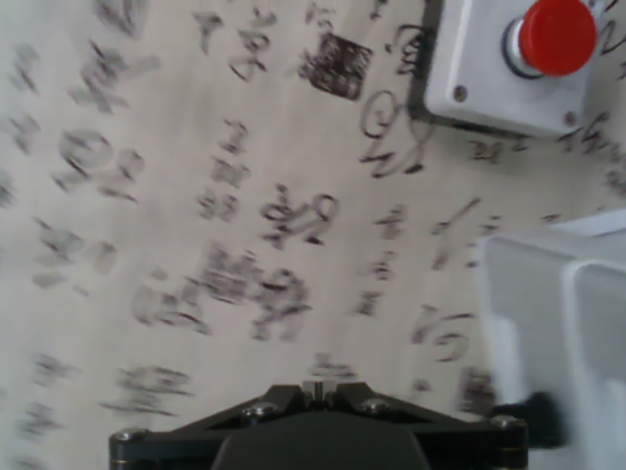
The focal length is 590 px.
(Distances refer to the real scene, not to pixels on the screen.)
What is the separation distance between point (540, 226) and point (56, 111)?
0.267 m

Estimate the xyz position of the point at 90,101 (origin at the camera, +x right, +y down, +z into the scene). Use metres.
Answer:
(-0.110, -0.066, 0.295)

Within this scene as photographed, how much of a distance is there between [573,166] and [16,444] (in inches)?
13.35

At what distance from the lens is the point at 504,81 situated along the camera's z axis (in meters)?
0.262

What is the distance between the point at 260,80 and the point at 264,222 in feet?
0.243

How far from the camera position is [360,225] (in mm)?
323

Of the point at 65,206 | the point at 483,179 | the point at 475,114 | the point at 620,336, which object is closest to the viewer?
the point at 620,336

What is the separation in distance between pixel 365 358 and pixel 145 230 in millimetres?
139

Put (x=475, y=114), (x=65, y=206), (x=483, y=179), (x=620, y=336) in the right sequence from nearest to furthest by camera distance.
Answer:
(x=620, y=336)
(x=475, y=114)
(x=65, y=206)
(x=483, y=179)

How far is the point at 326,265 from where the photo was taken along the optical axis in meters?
0.323

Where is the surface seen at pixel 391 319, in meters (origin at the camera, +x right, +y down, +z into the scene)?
(0.045, 0.048, 0.333)

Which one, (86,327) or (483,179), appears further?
(483,179)

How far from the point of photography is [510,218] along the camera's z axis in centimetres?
33.6

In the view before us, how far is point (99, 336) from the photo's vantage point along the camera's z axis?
0.310 meters

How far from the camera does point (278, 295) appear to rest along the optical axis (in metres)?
0.321

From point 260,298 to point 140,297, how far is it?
62mm

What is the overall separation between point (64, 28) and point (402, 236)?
0.660ft

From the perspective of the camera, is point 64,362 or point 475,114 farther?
point 64,362

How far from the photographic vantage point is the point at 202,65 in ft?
0.988

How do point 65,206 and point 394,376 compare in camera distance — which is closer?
point 65,206

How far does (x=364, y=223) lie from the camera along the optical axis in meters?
0.323

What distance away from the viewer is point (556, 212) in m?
0.341

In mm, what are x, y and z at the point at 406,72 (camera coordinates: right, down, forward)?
(51, -88, 317)
